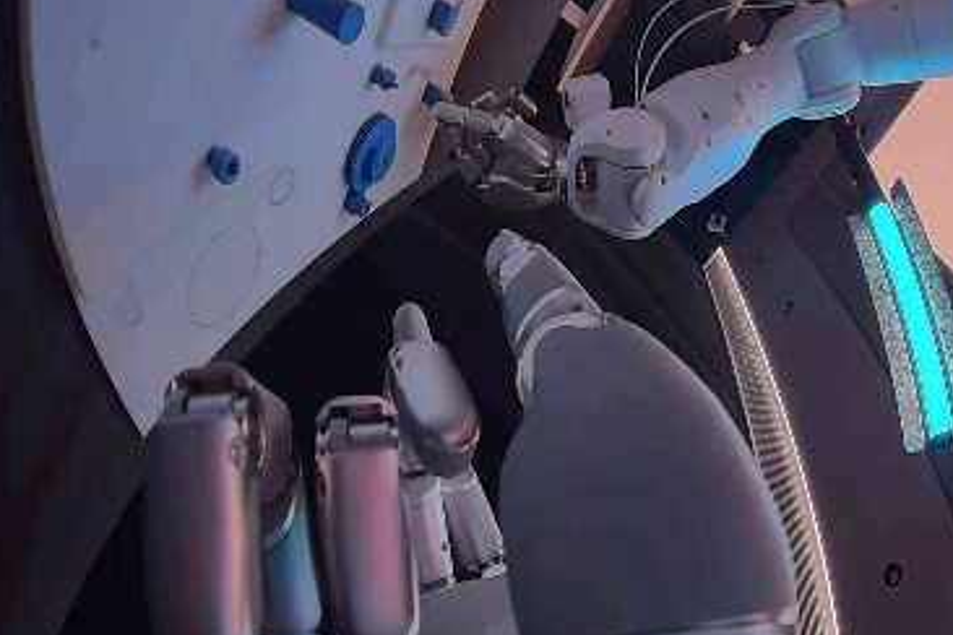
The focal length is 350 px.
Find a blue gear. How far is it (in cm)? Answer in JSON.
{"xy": [368, 157], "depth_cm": 26.0}
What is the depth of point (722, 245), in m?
2.575
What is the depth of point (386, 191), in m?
0.364
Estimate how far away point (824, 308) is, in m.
1.394
